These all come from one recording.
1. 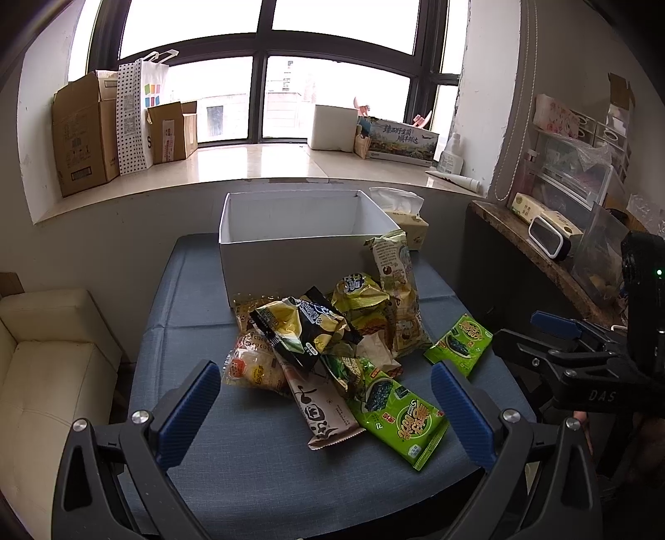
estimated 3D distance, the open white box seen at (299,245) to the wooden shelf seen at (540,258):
57 centimetres.
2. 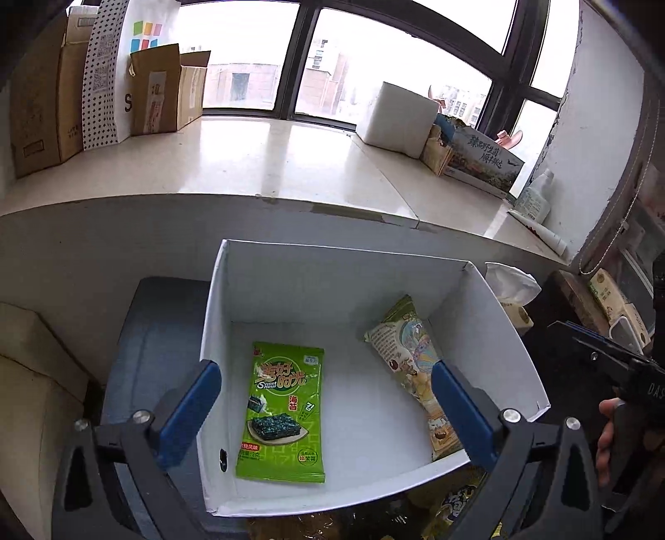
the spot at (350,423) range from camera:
23 centimetres.
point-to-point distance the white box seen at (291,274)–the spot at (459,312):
22 centimetres.
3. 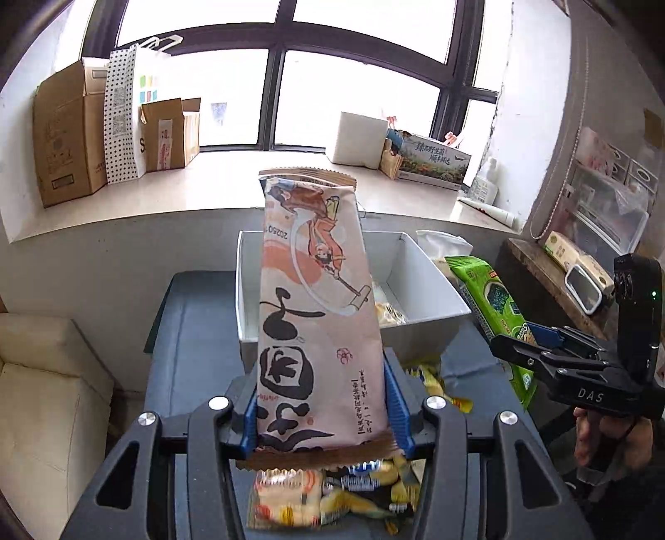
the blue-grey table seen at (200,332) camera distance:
35 centimetres.
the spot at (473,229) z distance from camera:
56 centimetres.
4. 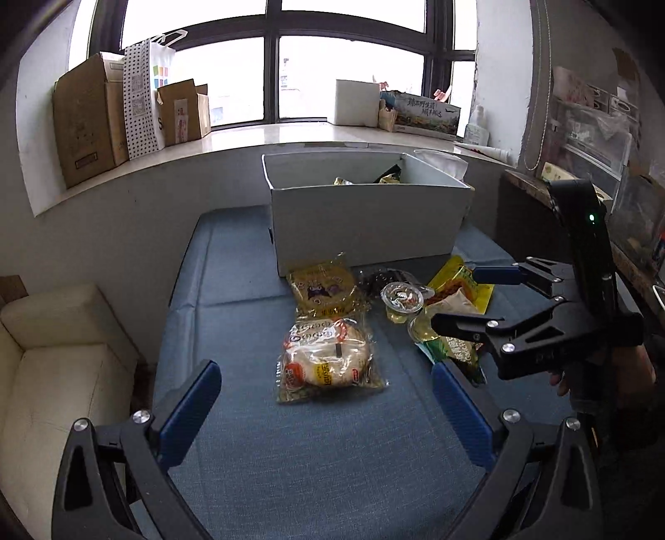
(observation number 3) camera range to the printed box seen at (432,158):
72 centimetres.
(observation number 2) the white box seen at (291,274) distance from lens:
25 centimetres.
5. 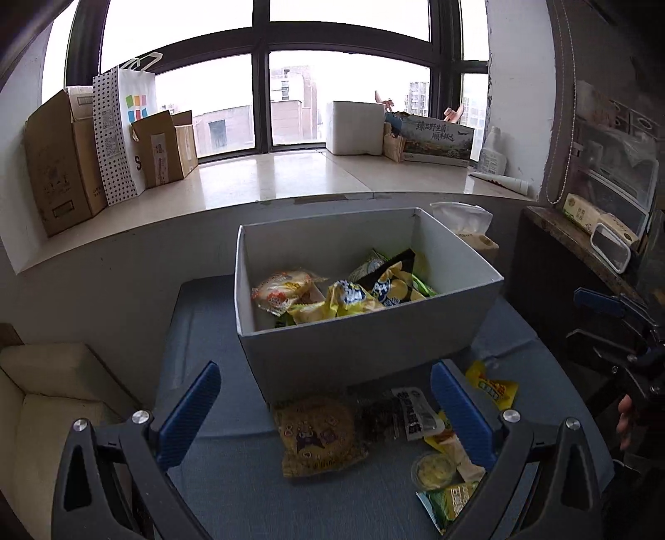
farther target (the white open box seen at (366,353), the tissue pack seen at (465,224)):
The tissue pack.
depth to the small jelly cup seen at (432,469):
19 centimetres.
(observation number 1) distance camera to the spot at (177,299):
39 centimetres.
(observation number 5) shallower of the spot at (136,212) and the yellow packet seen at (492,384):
The yellow packet seen at (492,384).
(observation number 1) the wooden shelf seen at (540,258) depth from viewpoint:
46 centimetres.
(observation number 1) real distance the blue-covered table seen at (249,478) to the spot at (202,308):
27 centimetres.
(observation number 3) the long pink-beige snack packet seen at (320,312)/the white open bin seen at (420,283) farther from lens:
The white open bin.
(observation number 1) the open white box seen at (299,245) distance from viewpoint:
35 centimetres.
